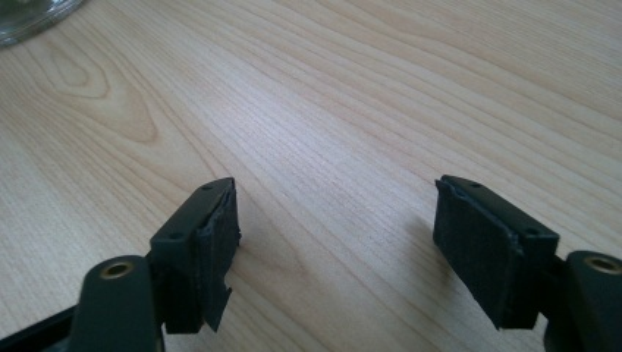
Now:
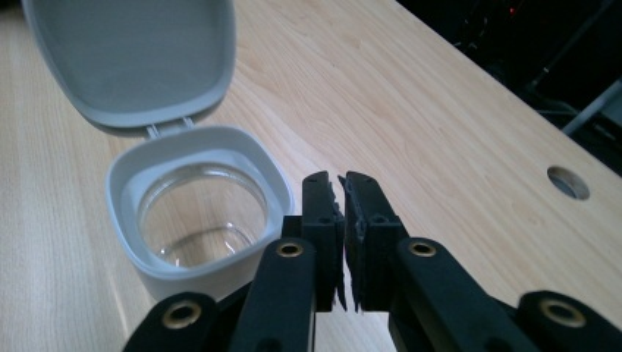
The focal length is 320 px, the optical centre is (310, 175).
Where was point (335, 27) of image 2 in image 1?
out of view
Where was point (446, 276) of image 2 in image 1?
on the gripper
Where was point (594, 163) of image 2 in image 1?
out of view
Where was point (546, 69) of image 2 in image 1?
out of view
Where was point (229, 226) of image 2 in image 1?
out of view
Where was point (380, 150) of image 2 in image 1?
out of view
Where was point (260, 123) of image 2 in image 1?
out of view
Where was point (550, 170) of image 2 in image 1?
out of view
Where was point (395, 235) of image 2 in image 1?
on the gripper
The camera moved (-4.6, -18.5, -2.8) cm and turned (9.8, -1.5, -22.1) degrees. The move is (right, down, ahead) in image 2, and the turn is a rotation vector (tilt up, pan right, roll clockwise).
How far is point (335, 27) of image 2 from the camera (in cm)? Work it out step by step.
Match in image 1: out of view, so can't triangulate
Depth by eye ≈ 48.5 cm
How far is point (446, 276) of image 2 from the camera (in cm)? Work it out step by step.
Match in image 1: it moves with the camera, so can't triangulate
Depth by eye ≈ 6.1 cm
